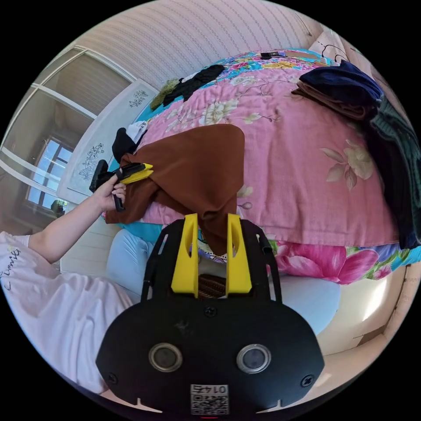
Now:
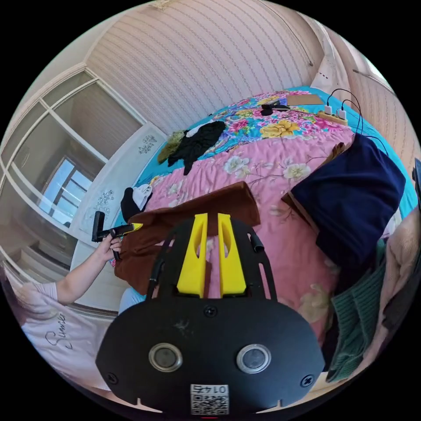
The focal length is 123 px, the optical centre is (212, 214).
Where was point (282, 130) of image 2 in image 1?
[282, 65]
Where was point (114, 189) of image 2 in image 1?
[104, 142]
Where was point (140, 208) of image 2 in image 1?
[135, 142]
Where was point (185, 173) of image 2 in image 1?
[185, 100]
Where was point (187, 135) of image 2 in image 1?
[183, 81]
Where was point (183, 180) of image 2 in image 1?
[184, 103]
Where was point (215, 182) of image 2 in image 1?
[222, 92]
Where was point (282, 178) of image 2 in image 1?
[288, 83]
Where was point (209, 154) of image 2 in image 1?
[211, 83]
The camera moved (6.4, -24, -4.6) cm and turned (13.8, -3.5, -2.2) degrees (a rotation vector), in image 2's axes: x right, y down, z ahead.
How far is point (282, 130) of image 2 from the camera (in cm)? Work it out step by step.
Match in image 1: (282, 65)
Lens distortion: too large to triangulate
Depth ≈ 42.9 cm
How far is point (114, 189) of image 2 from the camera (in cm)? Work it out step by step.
Match in image 1: (104, 142)
Lens distortion: too large to triangulate
Depth ≈ 99.4 cm
